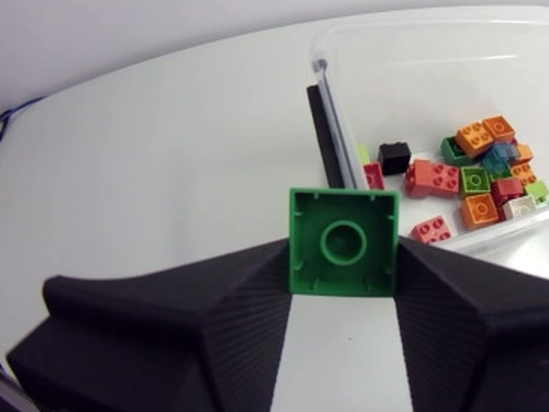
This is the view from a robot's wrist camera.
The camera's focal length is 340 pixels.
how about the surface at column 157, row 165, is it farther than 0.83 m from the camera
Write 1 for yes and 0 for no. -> 0
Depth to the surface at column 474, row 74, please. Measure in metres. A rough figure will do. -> 0.27 m.
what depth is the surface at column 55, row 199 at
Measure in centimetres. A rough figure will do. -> 42 cm.
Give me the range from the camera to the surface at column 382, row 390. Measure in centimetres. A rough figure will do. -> 28 cm.
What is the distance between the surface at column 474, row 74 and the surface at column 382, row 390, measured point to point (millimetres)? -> 323 mm.
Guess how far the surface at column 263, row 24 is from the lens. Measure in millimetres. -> 503 mm.
